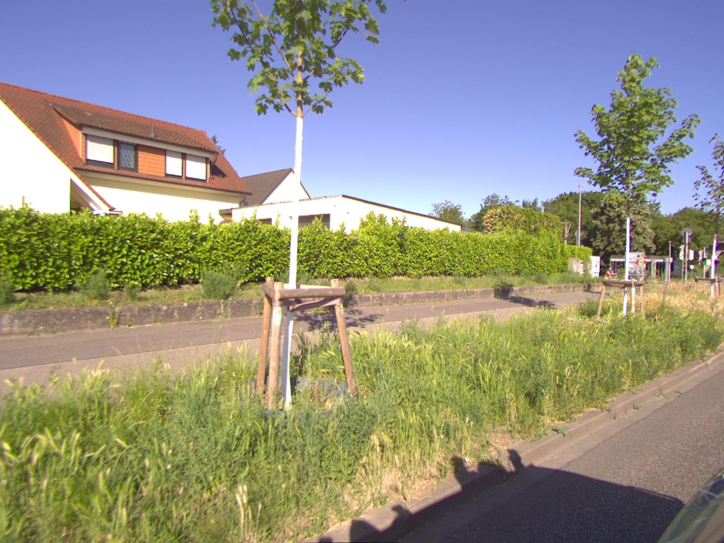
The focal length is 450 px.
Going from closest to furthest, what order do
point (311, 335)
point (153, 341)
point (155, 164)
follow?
point (153, 341)
point (311, 335)
point (155, 164)

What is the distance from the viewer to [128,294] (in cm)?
790

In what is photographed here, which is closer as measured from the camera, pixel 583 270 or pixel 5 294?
pixel 5 294

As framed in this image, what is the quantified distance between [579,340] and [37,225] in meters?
8.87

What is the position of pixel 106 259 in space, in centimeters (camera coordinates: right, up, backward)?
(-484, 22, -838)

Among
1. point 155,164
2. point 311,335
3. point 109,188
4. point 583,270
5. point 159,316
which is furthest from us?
point 583,270

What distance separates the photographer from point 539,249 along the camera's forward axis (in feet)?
76.4

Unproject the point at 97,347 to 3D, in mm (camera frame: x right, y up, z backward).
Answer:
(-3488, -968, -5854)

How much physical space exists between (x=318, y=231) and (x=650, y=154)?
7.88 metres

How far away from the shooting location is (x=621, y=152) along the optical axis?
9205mm

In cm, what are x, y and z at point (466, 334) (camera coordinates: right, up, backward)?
(154, -89, -667)

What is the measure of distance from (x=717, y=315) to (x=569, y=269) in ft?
58.9

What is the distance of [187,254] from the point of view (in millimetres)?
9513

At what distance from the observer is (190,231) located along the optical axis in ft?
31.3

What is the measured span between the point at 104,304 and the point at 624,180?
1057 cm

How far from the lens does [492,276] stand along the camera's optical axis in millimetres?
18639

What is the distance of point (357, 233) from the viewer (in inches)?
536

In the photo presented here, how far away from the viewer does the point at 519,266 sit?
2191 centimetres

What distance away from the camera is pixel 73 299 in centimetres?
733

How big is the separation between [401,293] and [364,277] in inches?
67.9

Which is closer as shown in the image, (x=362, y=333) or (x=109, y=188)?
(x=362, y=333)

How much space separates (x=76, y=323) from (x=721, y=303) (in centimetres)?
1461

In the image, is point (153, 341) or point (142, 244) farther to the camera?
point (142, 244)
